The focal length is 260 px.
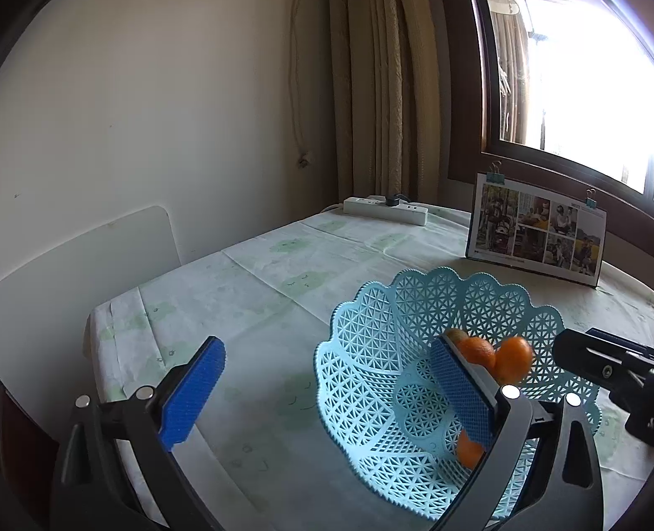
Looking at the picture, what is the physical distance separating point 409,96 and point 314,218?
1.778 feet

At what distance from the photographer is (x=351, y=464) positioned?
0.288 ft

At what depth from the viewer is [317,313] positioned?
270 millimetres

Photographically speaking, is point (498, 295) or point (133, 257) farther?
point (133, 257)

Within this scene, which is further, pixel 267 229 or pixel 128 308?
pixel 267 229

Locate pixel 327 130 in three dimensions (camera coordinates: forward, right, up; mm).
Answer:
(837, 2, 491)

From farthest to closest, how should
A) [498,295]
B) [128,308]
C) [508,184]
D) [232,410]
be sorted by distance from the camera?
[508,184]
[128,308]
[498,295]
[232,410]

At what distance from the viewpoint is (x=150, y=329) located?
0.774 feet

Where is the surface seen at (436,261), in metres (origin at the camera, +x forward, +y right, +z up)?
(0.368, 0.167, 0.006)

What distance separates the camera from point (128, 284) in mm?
531

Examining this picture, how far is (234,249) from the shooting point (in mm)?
417

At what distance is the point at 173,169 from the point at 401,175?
0.685 m

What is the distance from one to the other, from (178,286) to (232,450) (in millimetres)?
255

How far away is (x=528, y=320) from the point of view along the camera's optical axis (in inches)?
7.14

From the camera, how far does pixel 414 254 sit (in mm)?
389

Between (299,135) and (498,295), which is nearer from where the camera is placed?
(498,295)

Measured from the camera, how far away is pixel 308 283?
323mm

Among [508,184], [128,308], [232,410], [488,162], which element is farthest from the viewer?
[488,162]

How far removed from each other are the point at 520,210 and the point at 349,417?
40.2 centimetres

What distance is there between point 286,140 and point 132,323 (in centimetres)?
71.2

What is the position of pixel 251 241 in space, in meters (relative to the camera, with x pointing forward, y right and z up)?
(0.448, -0.137, 0.043)

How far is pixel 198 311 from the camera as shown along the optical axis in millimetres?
271

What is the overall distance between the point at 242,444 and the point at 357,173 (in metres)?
0.870
